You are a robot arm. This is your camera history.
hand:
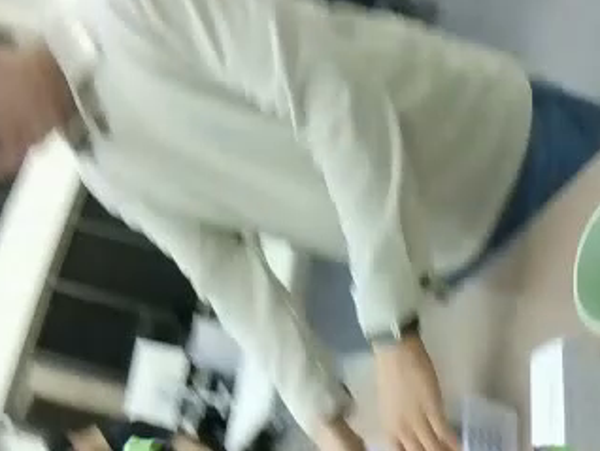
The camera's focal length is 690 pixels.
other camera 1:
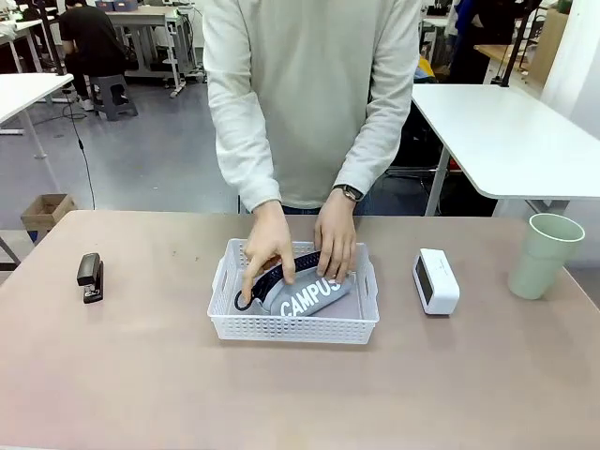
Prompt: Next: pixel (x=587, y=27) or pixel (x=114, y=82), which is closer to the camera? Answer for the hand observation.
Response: pixel (x=114, y=82)

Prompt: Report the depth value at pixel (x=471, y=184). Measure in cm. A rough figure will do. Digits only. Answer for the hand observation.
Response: 86

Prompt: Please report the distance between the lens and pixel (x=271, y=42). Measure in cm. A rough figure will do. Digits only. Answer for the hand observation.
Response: 71

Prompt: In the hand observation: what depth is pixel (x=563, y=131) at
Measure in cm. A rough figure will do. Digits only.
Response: 87

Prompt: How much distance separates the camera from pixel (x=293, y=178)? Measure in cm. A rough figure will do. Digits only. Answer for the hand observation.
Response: 87

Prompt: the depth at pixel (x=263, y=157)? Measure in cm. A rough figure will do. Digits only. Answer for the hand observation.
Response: 85

